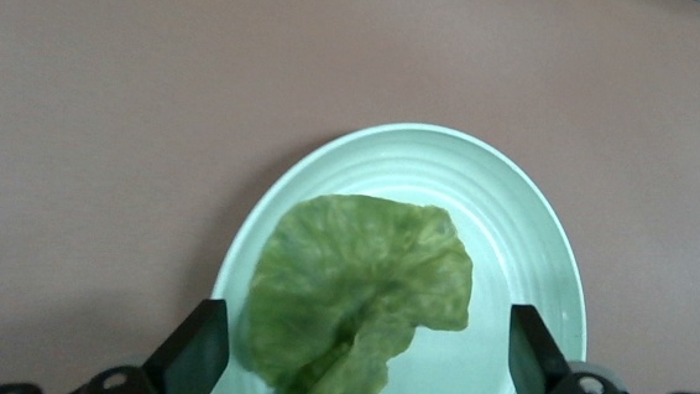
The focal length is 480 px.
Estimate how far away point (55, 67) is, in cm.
19.8
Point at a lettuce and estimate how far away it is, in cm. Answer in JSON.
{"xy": [355, 270], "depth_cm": 20.6}
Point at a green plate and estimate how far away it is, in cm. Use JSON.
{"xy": [449, 388], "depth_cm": 24.3}
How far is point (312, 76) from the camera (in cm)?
24.8
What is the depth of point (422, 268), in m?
0.210
